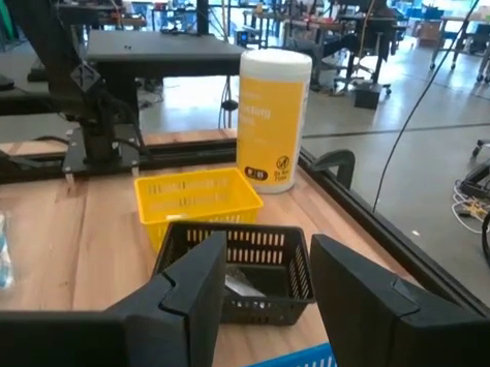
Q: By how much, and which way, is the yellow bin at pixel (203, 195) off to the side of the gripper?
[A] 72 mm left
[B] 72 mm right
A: A
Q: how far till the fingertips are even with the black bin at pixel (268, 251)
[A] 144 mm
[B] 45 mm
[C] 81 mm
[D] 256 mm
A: D
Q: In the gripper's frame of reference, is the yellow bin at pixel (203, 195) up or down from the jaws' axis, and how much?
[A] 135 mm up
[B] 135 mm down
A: B
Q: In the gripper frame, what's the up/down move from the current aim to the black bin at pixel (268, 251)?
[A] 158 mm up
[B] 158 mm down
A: B
